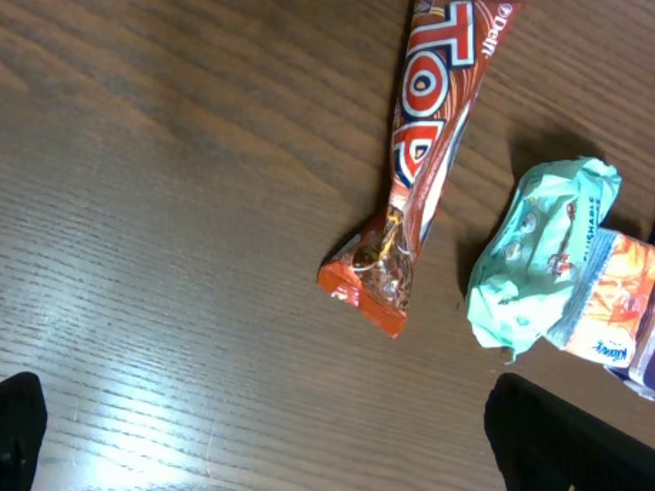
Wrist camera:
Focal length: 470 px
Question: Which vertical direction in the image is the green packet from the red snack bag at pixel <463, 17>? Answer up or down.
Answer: down

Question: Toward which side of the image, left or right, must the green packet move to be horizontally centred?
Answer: left

